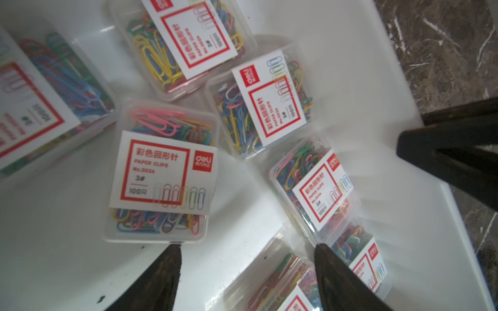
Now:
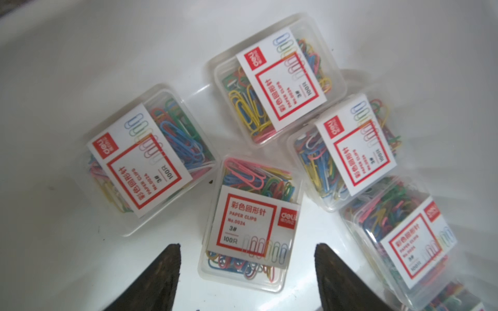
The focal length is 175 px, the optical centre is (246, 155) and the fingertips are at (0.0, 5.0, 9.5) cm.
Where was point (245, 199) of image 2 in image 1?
[152, 144]
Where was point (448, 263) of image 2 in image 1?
[348, 207]
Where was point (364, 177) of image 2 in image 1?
[276, 130]
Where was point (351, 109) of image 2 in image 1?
[267, 62]
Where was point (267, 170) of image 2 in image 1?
[181, 120]
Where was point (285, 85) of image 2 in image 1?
[195, 33]
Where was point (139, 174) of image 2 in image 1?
out of view
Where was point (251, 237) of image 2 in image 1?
[163, 185]
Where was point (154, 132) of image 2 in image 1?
[21, 62]
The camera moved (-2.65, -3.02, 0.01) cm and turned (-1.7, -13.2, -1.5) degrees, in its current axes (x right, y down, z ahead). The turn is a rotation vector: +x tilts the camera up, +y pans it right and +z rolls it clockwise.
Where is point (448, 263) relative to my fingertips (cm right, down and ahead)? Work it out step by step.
Match in image 1: (348, 207)
Lens distortion: small
Without the rotation = (348, 207) rotated by (1.7, 13.2, 1.5) degrees = (409, 214)
Shift in y = 214 − 263 = -49 px
Pixels from centre = 214 − 155 = 59 px
Depth = (focal length × move down − pixels from centre × move ahead) ÷ shift = (175 × (-3.02) − 59 × 0.01) ÷ (-49) = (-528.5 − 0.59) ÷ (-49) = -529.09 ÷ (-49) = 10.8 cm
Right of the camera ≈ 12.5 cm
Down from the camera ≈ 6.3 cm
Offset = (right, down, depth) − fingertips = (12.5, 6.3, 10.8) − (0.0, 5.0, 9.5) = (12.5, 1.3, 1.3) cm
If I closed now, would that point be between the fingertips? no
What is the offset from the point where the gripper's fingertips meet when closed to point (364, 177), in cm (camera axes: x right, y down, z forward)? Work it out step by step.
Match in image 1: (276, 130)
Lens distortion: small
Without the rotation = (276, 130) rotated by (1.7, 13.2, 1.5) degrees = (321, 124)
Shift in y = 124 − 177 = -53 px
Pixels from centre = 124 − 155 = -31 px
Depth = (focal length × move down − pixels from centre × move ahead) ÷ shift = (175 × (-3.02) − (-31) × 0.01) ÷ (-53) = (-528.5 − (-0.31)) ÷ (-53) = -528.19 ÷ (-53) = 10.0 cm
Right of the camera = (x − centre x) × depth ÷ focal length = (364 − 246) × 10.0 ÷ 175 = 6.7 cm
Down from the camera = (y − centre y) × depth ÷ focal length = (177 − 155) × 10.0 ÷ 175 = 1.3 cm
Offset = (right, down, depth) − fingertips = (6.7, 1.3, 10.0) − (0.0, 5.0, 9.5) = (6.7, -3.7, 0.5) cm
If I closed now, would that point be between the fingertips? no
